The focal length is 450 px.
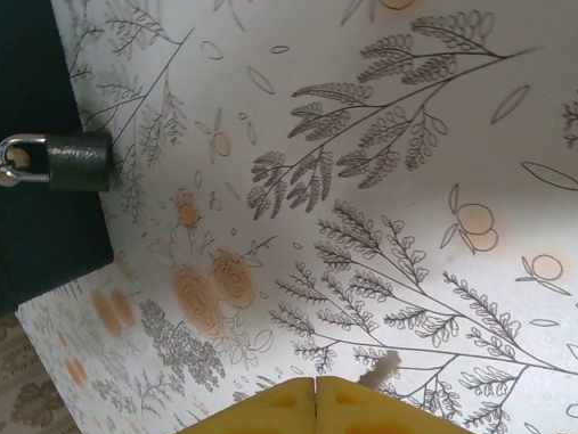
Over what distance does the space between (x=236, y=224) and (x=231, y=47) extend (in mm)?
70

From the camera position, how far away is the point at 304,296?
0.562 ft

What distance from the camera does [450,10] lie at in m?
0.099

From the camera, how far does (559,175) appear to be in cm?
9.5

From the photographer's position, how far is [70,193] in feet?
0.844

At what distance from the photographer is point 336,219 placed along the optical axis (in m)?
0.146

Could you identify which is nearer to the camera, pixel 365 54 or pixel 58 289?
pixel 365 54

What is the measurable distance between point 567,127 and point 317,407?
0.076 meters

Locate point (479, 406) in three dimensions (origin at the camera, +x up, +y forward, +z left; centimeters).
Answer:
(-5.8, 13.3, -5.9)

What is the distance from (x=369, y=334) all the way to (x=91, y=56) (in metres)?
0.180

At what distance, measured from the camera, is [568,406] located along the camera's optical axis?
0.112 metres

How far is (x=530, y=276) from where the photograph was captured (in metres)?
0.108

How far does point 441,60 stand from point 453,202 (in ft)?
0.116

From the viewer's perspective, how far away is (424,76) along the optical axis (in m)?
0.109

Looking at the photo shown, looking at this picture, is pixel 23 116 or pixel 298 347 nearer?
pixel 298 347

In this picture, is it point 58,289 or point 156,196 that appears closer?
point 156,196

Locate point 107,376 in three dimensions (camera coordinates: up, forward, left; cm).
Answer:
(-14.7, 41.1, 16.7)

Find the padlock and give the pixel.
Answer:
[75, 162]
